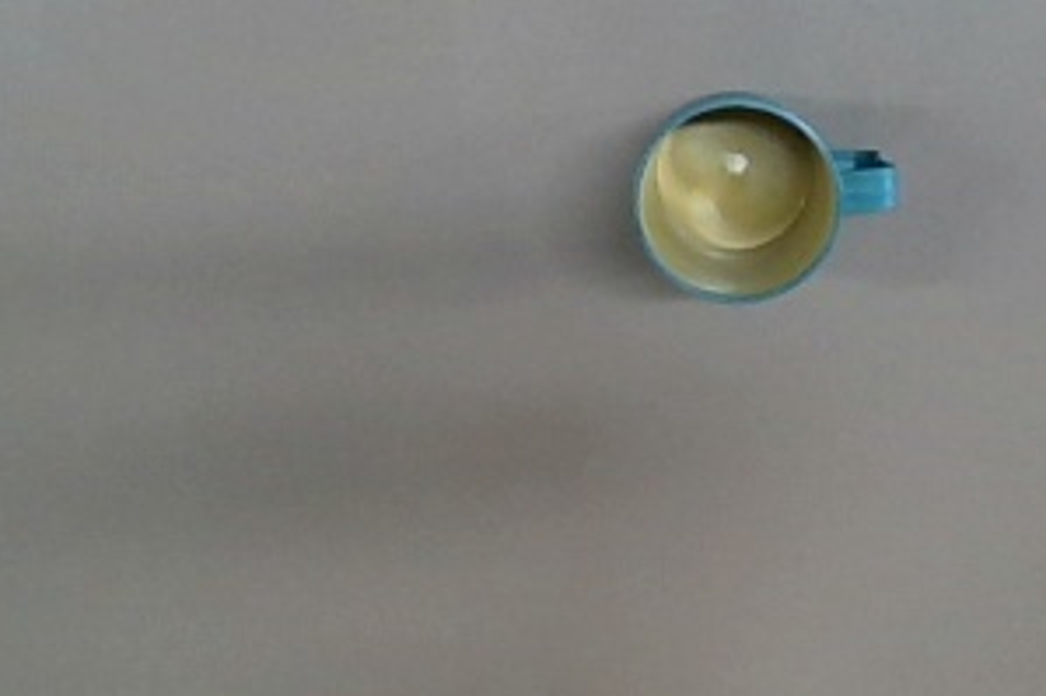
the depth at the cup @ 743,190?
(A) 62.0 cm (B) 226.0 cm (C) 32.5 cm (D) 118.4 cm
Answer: (A)
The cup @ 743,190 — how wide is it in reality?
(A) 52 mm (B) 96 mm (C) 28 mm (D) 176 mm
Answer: (B)
